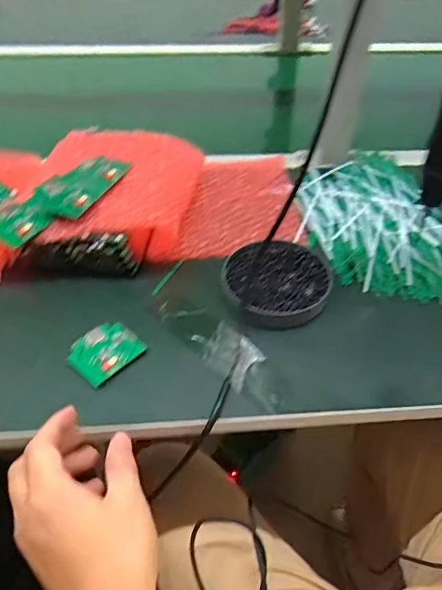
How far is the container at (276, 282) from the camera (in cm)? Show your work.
Edge pixels: (222, 284), (332, 284)
Actual size ~ 11.8 cm
Size in pixels = 332 - 222 = 110 px
Focal length ~ 470 px
Distance from the camera = focal length * actual size / size in pixels = 470 * 11.8 / 110 = 50.4 cm
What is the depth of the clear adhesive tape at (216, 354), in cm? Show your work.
Edge pixels: (164, 300), (280, 410)
Actual size ~ 15.5 cm
Size in pixels = sqrt((280 - 164)**2 + (410 - 300)**2) = 160 px
Distance from the camera = focal length * actual size / size in pixels = 470 * 15.5 / 160 = 45.5 cm
